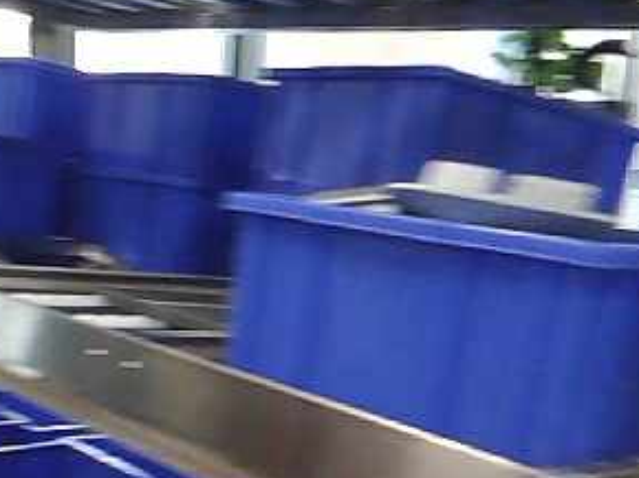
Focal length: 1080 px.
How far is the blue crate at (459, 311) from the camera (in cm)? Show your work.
Actual size ≈ 15.3 cm
Opposite edges: (448, 435), (467, 224)
Size in pixels = √((467 - 448)² + (435 - 224)²) = 212 px
Distance = focal length · actual size / size in pixels = 1080 · 15.3 / 212 = 77.9 cm
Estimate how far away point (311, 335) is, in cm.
88.9
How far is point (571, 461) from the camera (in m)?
0.74
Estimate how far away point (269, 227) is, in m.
0.92
